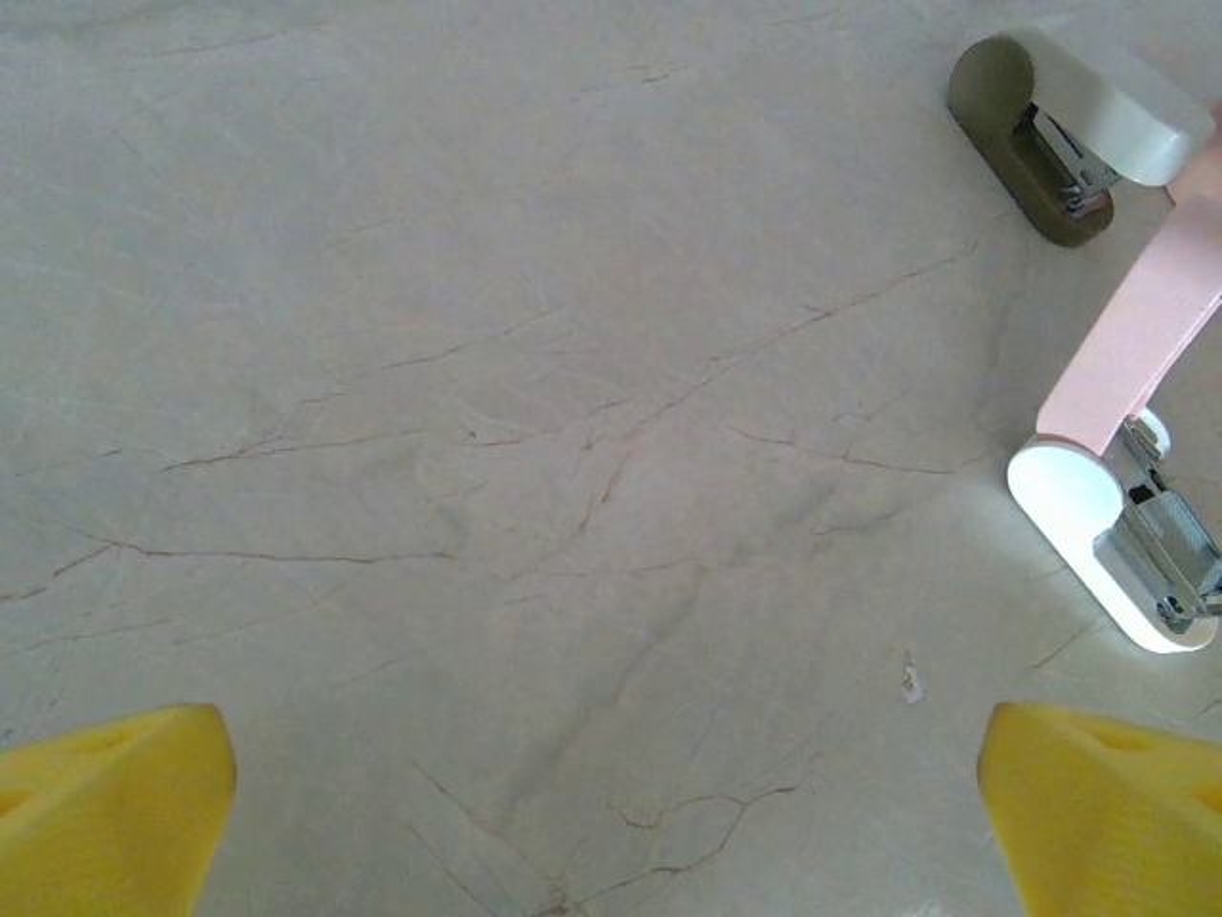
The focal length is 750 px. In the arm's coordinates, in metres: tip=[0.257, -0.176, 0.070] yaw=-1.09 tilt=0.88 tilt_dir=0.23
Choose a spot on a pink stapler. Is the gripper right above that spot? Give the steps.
Pink stapler: pixel (1089, 482)
Where the gripper would land: (524, 752)
Offset right in the image ~ 0.124 m
Offset up in the image ~ 0.056 m
Image right, in the arm's axes = (cos(yaw), sin(yaw)) = (cos(-1.09), sin(-1.09)) = (0.462, -0.887)
Image up, in the arm's axes = (-sin(yaw), cos(yaw)) = (0.887, 0.462)
Move = offset right * image right + offset up * image up = 0.124 * (0.462, -0.887) + 0.056 * (0.887, 0.462) = (0.107, -0.084) m
New position = tip + move = (0.257, -0.176) + (0.107, -0.084) = (0.364, -0.260) m
Length of the move = sqrt(0.107**2 + (-0.084)**2) = 0.136 m
Lined up (within 0.02 m)? 0.136 >= 0.02, so no
